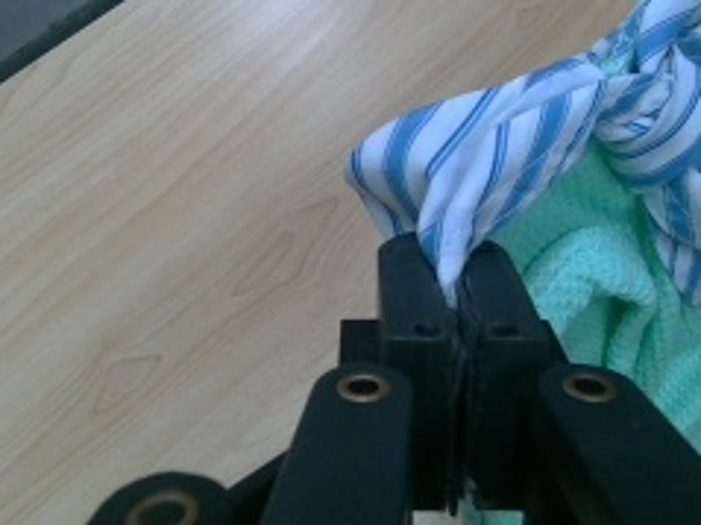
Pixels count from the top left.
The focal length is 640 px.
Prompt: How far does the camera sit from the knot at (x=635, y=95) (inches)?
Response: around 3.8 inches

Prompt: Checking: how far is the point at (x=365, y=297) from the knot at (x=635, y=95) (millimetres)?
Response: around 170 millimetres

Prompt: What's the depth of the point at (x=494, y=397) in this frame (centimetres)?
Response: around 7.6 centimetres

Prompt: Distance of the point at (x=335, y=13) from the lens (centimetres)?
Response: around 33.7 centimetres

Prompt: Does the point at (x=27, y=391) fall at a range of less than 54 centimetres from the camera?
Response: yes

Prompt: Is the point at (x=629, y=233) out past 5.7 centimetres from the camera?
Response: yes

